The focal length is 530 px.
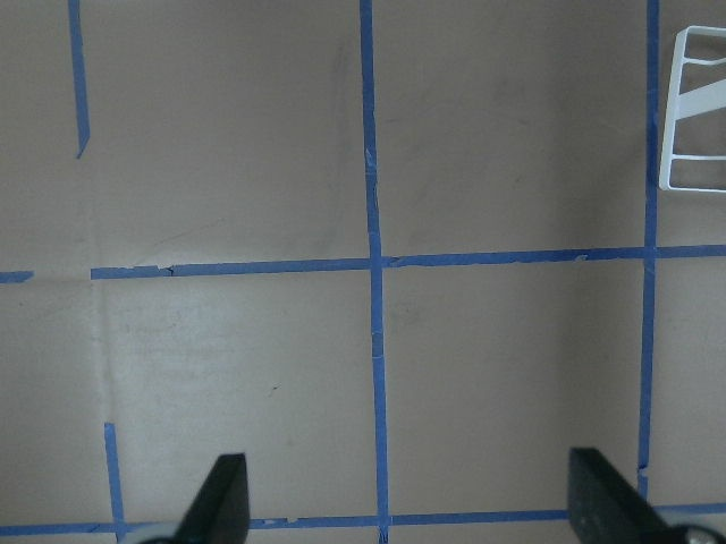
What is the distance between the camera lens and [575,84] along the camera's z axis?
0.443 m

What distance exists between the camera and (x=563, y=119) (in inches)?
17.57

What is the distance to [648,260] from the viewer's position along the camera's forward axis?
1.508ft

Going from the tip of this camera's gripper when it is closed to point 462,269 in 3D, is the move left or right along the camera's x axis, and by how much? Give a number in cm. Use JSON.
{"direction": "right", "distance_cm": 7.3}

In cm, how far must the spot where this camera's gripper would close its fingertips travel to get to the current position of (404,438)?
33.5

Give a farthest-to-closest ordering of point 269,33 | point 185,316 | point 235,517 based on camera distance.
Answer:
point 185,316 > point 269,33 > point 235,517

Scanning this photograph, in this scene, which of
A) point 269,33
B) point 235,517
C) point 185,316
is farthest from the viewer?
point 185,316

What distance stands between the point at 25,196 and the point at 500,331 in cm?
43.3

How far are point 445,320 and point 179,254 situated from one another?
24.1cm

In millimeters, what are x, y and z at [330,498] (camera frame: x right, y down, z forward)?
(-32, 209, 488)

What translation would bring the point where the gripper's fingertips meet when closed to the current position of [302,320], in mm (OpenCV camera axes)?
(-68, -15, 309)

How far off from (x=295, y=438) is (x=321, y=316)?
115 millimetres

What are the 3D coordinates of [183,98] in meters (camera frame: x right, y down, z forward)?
(-0.154, -0.148, 0.447)

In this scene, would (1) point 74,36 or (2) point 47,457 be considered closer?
(1) point 74,36

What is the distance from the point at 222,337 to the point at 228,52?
244 millimetres

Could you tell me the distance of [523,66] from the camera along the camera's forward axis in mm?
441

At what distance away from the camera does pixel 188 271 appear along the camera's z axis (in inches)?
18.29

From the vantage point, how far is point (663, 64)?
0.440 metres

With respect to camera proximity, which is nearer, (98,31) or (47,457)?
(98,31)

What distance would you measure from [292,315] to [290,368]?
49mm

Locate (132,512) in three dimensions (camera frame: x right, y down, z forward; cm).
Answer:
(-21.8, 22.5, 49.2)

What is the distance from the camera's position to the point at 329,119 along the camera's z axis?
448mm

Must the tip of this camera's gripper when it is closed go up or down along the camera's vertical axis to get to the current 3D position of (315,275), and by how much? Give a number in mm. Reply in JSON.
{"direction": "up", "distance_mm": 54}

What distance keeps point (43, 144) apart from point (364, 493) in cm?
42.0

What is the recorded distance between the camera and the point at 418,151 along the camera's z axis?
1.478 feet

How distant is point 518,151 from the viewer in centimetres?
45.0
